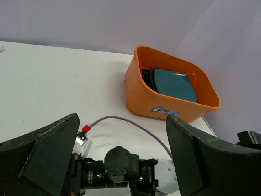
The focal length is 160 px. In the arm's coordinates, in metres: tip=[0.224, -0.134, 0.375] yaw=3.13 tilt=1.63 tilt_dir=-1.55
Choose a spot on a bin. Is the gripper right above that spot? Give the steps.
Bin: pixel (148, 98)
Spot straight below the gripper: (69, 188)
Offset right in the picture: about 0.182 m
Offset up in the picture: about 0.284 m
Picture right, in the arm's axes = (cos(yaw), sin(yaw)) = (cos(3.13), sin(3.13)) = (-1.000, 0.012)
Picture up, in the arm's axes = (-sin(yaw), cos(yaw)) = (-0.012, -1.000)
Move = offset right * picture right + offset up * picture up = 0.182 * (-1.000, 0.012) + 0.284 * (-0.012, -1.000) = (-0.185, -0.282) m
Goal = tip + move = (0.224, -0.134) + (-0.185, -0.282) = (0.039, -0.416) m
Distance to move = sqrt((-0.185)^2 + (-0.282)^2) = 0.337 m
Lined up (within 0.02 m)? 0.337 >= 0.02, so no
